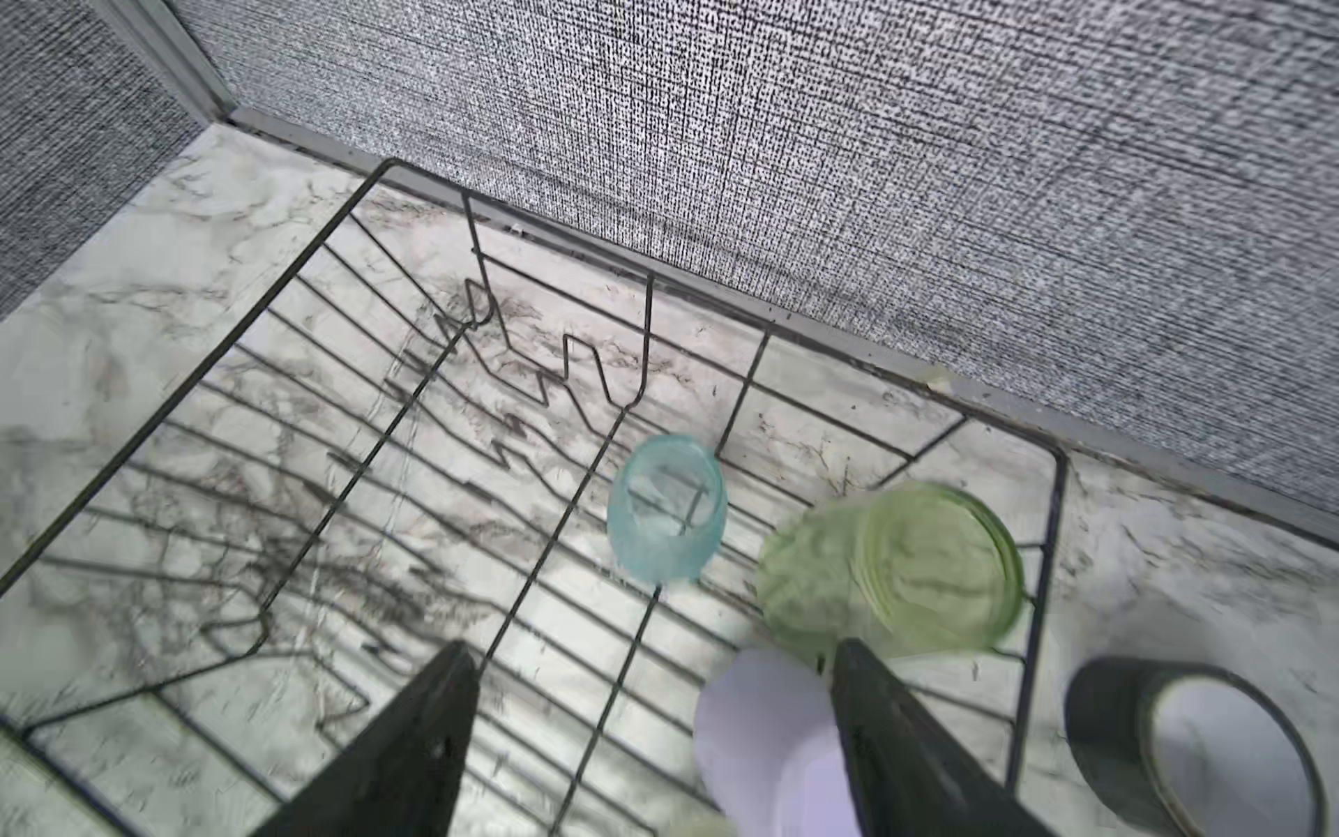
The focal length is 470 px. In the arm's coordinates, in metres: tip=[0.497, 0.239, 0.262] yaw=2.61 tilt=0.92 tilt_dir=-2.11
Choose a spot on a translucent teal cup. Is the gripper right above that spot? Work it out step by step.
Translucent teal cup: pixel (676, 550)
Spot straight below the gripper: (647, 657)
Gap right in the picture ≈ 0.013 m
Gap up in the picture ≈ 0.045 m
Picture right, in the arm's axes = (cos(yaw), sin(yaw)) = (cos(2.61), sin(2.61)) = (-0.862, 0.507)
Picture up, in the arm's axes = (-sin(yaw), cos(yaw)) = (-0.507, -0.862)
Move = gap right × picture right + gap up × picture up = 0.013 × (-0.862, 0.507) + 0.045 × (-0.507, -0.862) = (-0.034, -0.032) m
Goal = tip + move = (0.497, 0.239) + (-0.034, -0.032) = (0.463, 0.207) m
Distance to move = √((-0.034)² + (-0.032)²) = 0.047 m
Lined up (within 0.02 m)? 0.047 ≥ 0.02, so no
